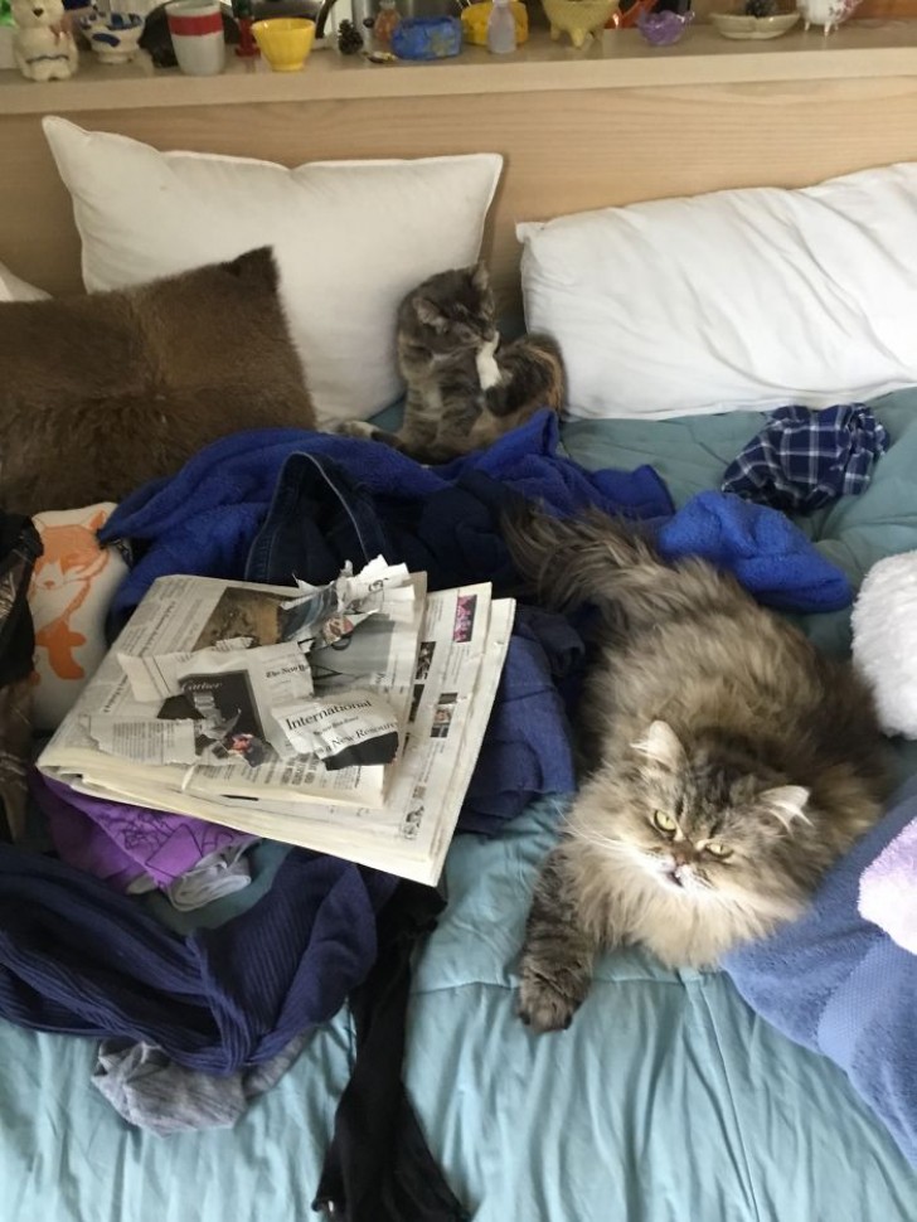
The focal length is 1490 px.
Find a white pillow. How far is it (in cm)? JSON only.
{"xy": [304, 226], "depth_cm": 167.8}
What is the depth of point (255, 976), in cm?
115.9
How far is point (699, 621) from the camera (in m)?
1.400
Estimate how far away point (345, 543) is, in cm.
146.4
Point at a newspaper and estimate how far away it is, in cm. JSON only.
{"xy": [352, 673], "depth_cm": 133.3}
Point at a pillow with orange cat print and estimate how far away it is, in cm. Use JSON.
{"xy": [69, 607], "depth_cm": 137.3}
